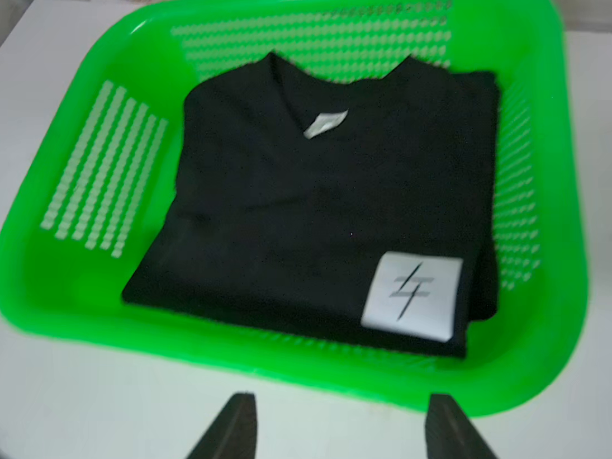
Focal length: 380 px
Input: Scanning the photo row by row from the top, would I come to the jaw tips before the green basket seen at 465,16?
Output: No.
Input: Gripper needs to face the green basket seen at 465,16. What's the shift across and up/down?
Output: Shift it 9.3 centimetres right and 7.7 centimetres up.
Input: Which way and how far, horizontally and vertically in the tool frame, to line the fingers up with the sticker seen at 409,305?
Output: Shift 4.0 centimetres right and 5.2 centimetres down.
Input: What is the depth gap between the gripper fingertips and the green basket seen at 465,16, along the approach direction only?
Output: Around 23.6 centimetres forward.
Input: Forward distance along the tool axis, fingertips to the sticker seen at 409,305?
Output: 9.8 centimetres from the fingertips.
